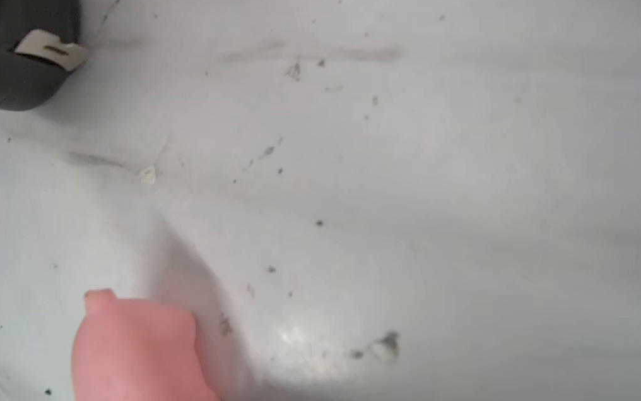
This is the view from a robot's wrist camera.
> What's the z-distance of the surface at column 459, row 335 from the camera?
around 8.3 cm
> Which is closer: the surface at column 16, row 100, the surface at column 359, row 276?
the surface at column 359, row 276
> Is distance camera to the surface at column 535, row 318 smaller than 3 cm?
no
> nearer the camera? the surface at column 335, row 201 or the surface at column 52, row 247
the surface at column 335, row 201
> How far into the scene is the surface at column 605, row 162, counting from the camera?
around 7.6 cm
